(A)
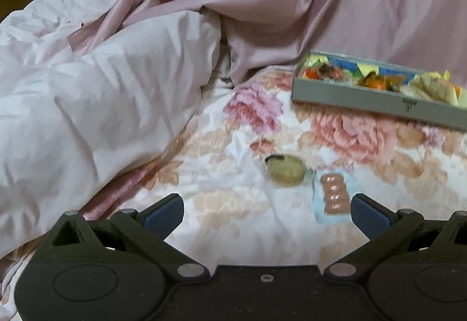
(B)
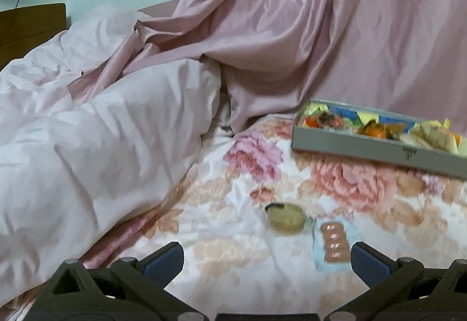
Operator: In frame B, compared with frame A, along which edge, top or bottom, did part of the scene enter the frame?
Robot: Top.
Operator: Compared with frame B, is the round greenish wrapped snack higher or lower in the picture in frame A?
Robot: Higher.
